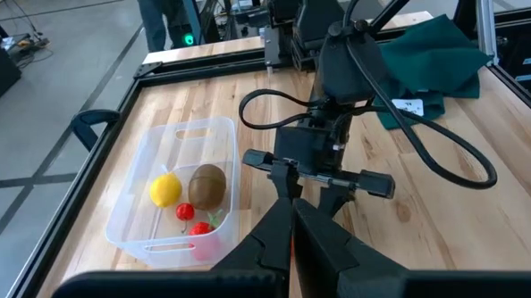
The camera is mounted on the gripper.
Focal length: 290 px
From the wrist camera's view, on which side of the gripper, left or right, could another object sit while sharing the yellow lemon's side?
Left.
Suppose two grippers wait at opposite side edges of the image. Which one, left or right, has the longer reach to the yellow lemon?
Right.
